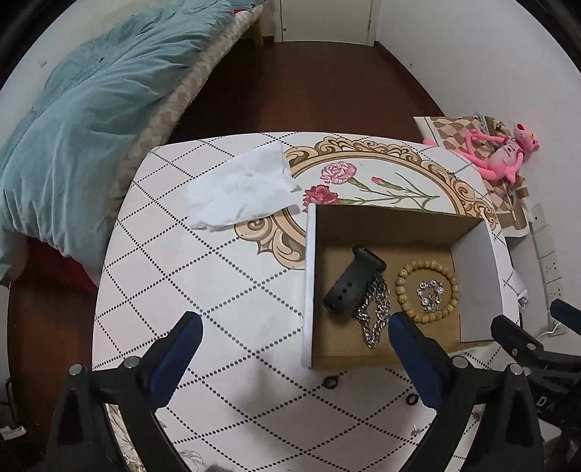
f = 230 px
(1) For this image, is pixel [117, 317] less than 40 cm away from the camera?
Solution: Yes.
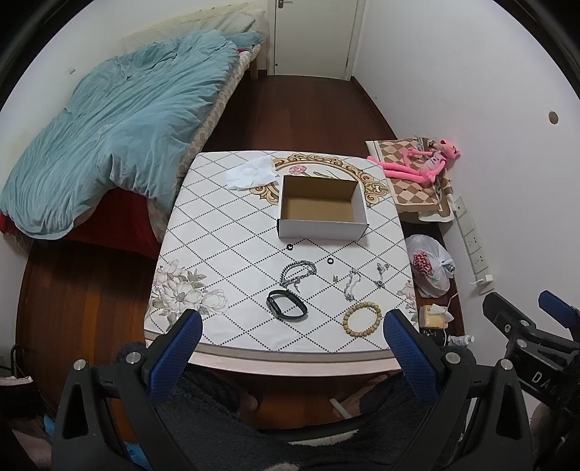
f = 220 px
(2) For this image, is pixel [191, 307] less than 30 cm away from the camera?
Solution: No.
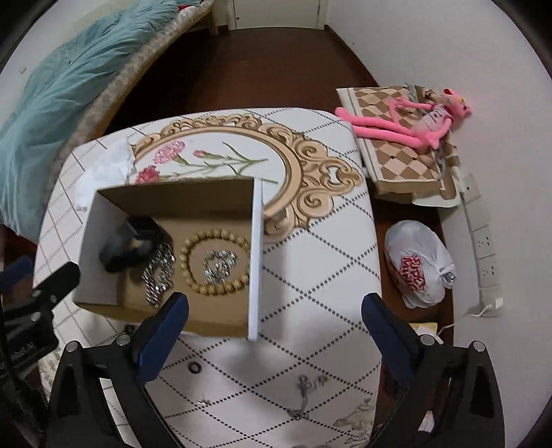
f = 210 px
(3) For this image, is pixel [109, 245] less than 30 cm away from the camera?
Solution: Yes.
